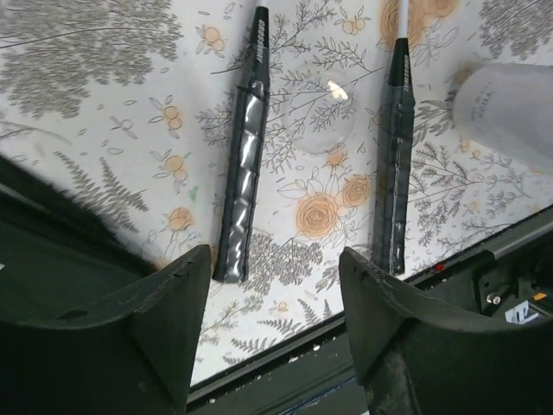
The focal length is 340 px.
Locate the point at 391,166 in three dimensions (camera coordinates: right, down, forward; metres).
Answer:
(0.095, -0.037, 0.279)

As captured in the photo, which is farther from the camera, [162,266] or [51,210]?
[162,266]

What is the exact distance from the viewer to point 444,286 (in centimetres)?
36.6

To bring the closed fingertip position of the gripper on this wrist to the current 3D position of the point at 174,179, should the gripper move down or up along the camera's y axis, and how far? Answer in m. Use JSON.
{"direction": "up", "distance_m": 0.043}

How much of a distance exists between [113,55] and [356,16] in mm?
180

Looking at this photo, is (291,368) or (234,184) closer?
(234,184)

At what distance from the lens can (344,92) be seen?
273 millimetres

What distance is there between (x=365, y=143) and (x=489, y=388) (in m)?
0.261

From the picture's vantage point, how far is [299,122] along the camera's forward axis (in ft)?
0.884

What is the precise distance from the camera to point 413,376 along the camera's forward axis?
0.221 feet

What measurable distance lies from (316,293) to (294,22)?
233mm

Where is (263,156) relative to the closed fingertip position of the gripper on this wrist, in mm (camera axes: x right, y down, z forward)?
(-9, -62, 121)

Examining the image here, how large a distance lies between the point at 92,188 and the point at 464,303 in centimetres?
39.5

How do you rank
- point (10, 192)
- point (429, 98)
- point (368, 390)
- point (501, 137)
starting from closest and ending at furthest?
1. point (368, 390)
2. point (10, 192)
3. point (501, 137)
4. point (429, 98)

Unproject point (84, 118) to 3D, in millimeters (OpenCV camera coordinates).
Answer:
(-132, -62, 227)

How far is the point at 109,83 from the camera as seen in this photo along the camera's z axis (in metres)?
0.225

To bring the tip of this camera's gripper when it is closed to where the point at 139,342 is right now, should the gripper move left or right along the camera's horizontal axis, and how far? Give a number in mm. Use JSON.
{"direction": "left", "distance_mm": 28}

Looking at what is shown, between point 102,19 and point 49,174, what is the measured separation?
10.9cm

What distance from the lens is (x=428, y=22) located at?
275 mm

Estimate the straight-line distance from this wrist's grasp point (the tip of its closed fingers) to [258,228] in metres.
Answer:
0.138

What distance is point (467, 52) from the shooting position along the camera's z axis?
0.293 meters

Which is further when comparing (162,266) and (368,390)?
(162,266)

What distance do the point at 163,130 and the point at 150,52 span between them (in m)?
0.053

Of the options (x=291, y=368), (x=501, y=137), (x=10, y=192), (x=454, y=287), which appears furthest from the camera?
(x=454, y=287)

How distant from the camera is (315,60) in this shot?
0.259 metres

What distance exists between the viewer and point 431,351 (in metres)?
0.059

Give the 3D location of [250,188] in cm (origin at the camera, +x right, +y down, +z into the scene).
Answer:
(-2.0, -1.7, 25.0)
